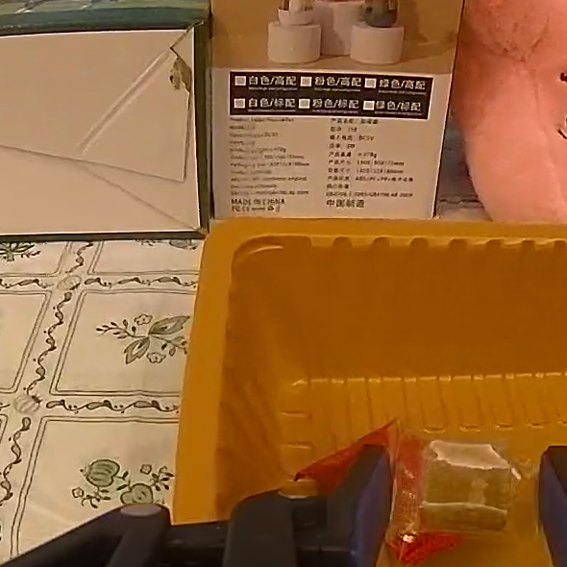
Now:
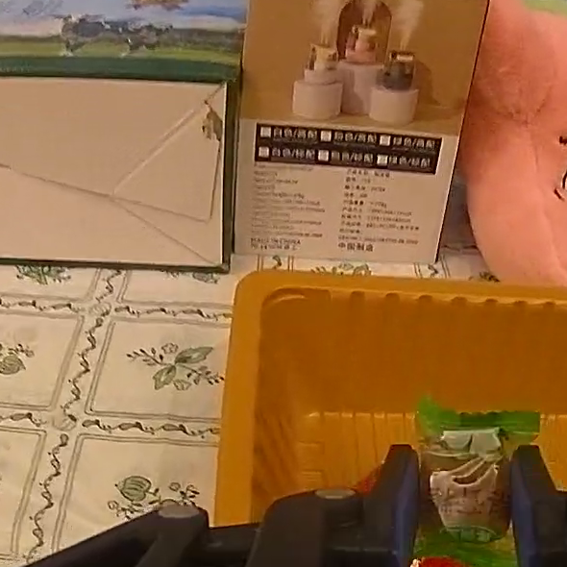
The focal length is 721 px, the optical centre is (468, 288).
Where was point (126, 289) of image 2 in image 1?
[97, 260]
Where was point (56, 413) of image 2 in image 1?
[18, 395]
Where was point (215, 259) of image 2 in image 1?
[193, 224]
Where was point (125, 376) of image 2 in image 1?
[94, 351]
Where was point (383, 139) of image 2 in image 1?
[369, 82]
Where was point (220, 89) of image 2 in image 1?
[187, 34]
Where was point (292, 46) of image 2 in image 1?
out of view
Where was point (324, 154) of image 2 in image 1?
[305, 102]
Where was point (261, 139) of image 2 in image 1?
[236, 90]
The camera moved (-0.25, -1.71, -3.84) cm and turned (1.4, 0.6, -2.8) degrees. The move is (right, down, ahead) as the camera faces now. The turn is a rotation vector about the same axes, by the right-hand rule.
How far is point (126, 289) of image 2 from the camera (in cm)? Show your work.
In image 1: (97, 260)
Lens distortion: too large to triangulate
Depth by eye ≈ 38.7 cm
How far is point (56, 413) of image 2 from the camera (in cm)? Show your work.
In image 1: (18, 395)
Lens distortion: too large to triangulate
Depth by eye ≈ 30.5 cm
